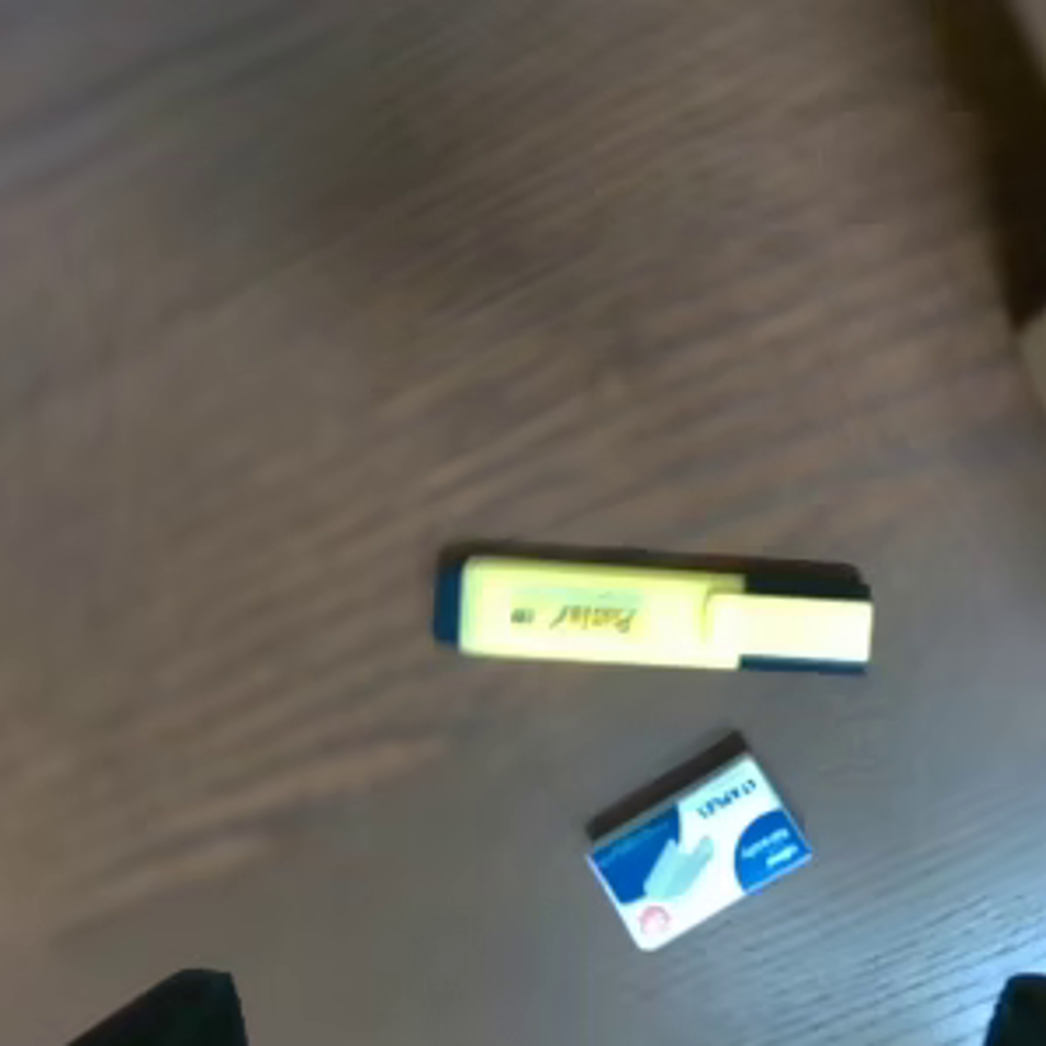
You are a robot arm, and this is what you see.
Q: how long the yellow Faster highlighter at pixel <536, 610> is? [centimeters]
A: 12 cm.
